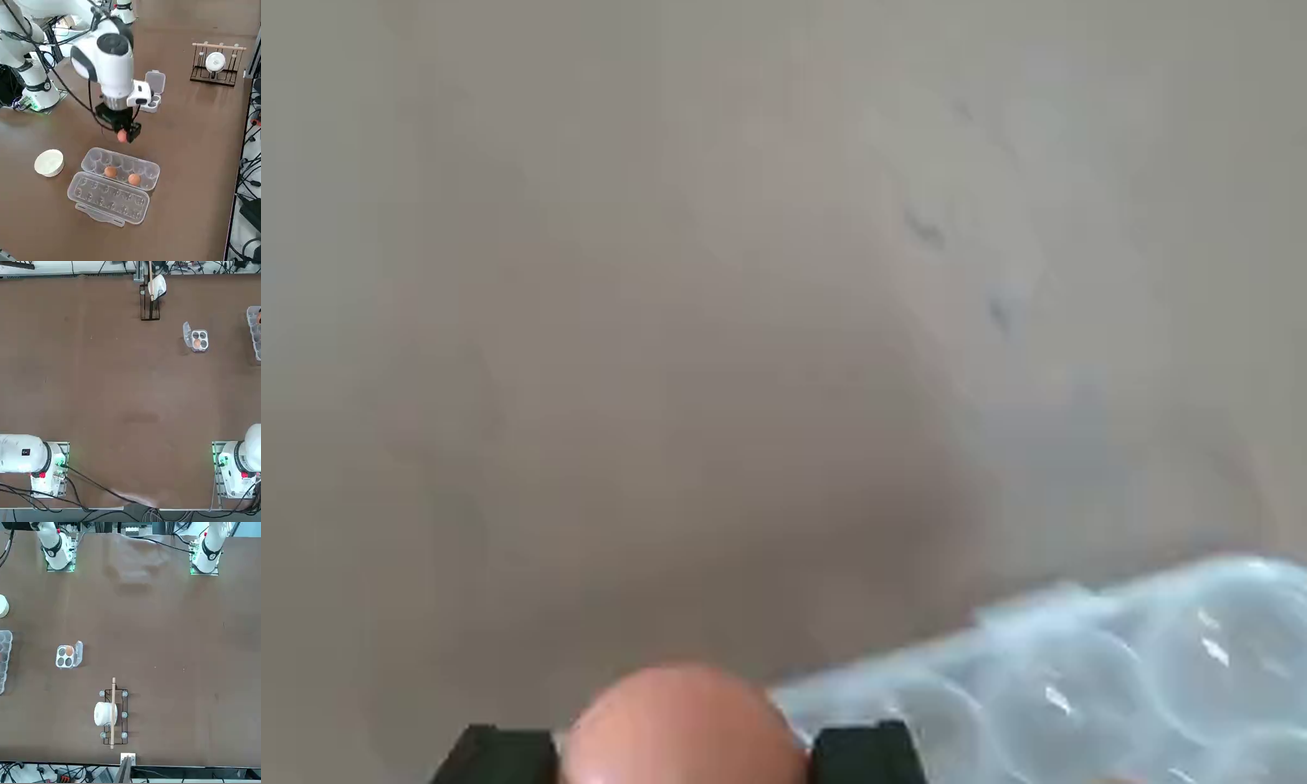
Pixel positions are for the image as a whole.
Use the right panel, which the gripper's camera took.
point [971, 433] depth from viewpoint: 30.4cm
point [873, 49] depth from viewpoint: 30.6cm
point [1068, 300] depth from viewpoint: 30.0cm
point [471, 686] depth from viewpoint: 32.8cm
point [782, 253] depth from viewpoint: 31.1cm
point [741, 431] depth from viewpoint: 31.4cm
